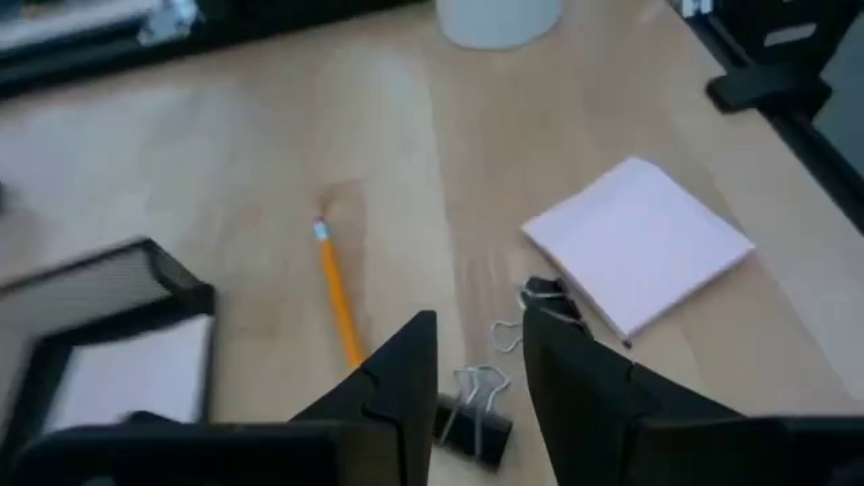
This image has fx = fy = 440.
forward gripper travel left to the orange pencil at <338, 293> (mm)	101
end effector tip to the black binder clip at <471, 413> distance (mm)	77
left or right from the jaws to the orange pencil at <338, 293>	left
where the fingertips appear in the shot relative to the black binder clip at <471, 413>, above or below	above
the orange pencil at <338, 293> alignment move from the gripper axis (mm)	59 left, 41 down
